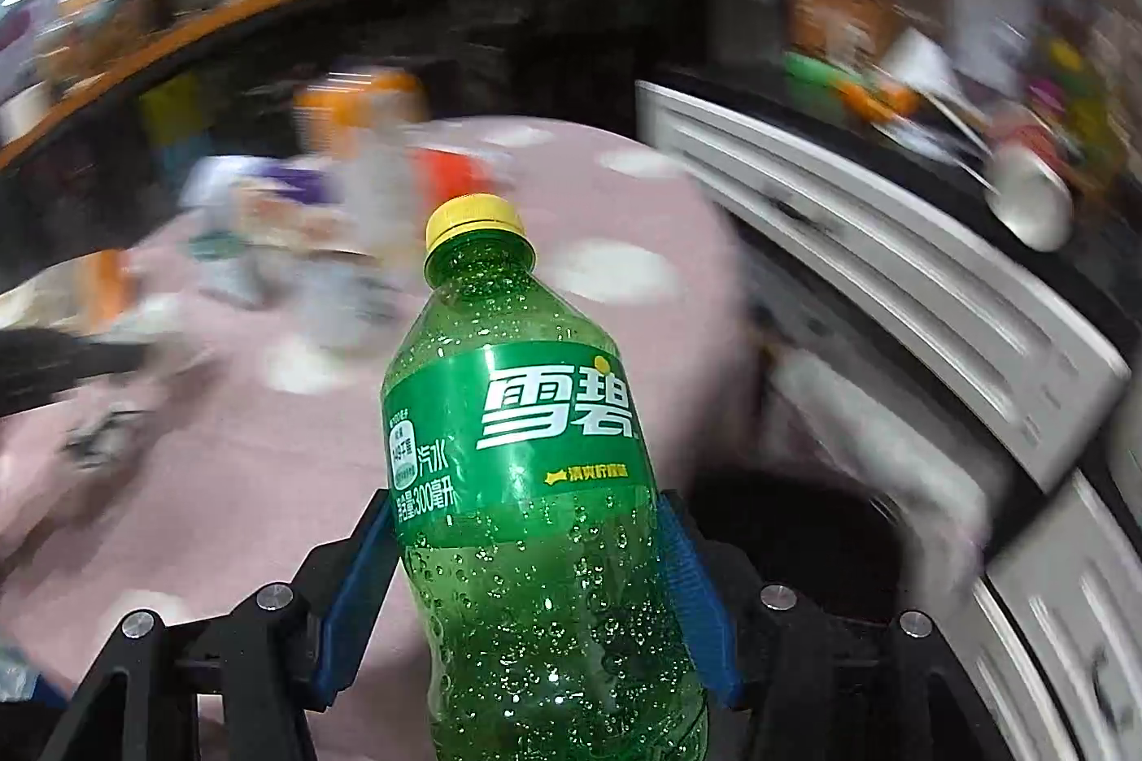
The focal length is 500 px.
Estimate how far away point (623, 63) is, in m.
1.283
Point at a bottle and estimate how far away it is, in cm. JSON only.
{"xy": [565, 689], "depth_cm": 8.8}
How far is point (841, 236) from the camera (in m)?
0.451
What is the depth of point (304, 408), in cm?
24.9
